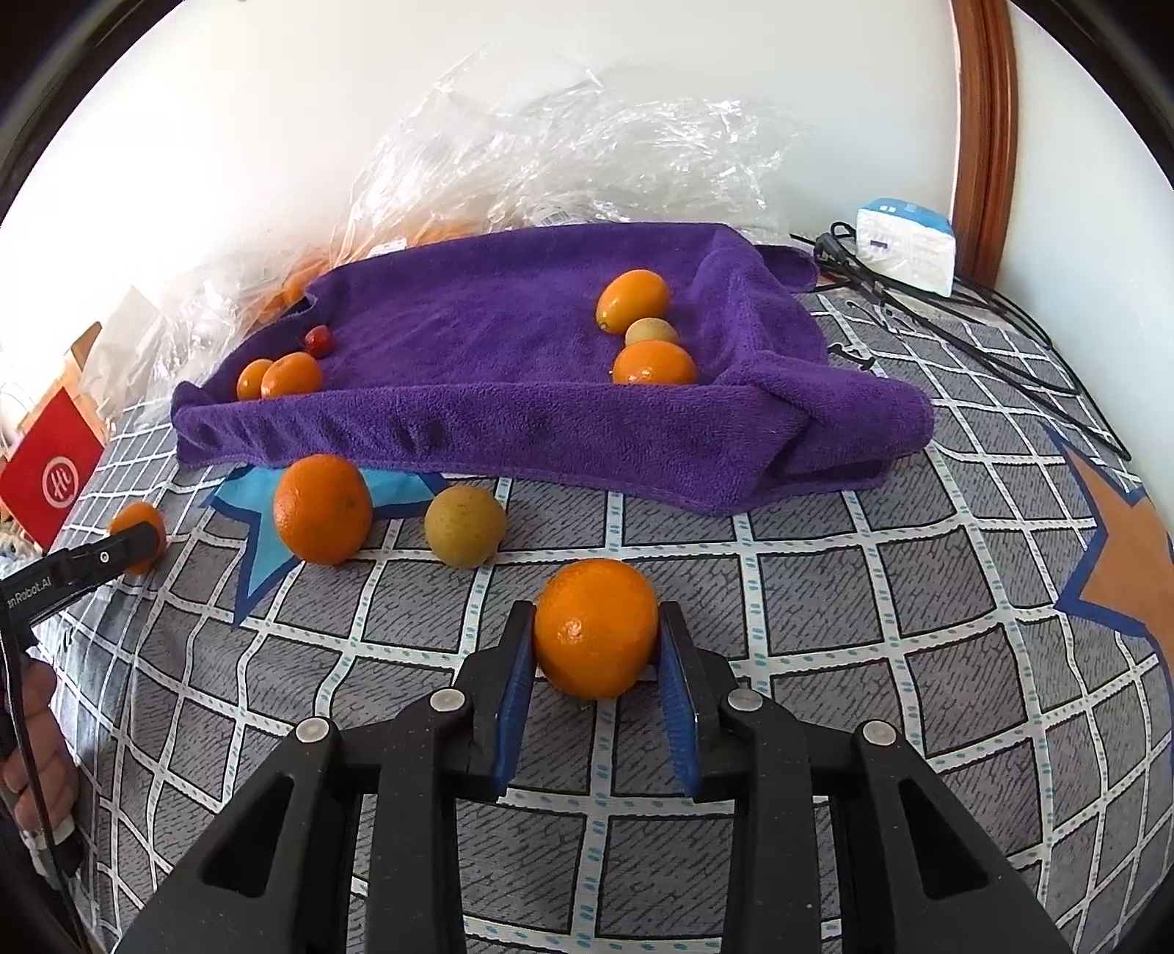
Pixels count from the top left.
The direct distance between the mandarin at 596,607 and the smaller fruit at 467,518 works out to 2 inches.
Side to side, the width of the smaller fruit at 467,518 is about 1 inch.
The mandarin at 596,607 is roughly 1 inch across.
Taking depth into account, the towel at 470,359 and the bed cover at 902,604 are 9 inches apart.
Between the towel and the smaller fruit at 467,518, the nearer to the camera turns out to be the smaller fruit.
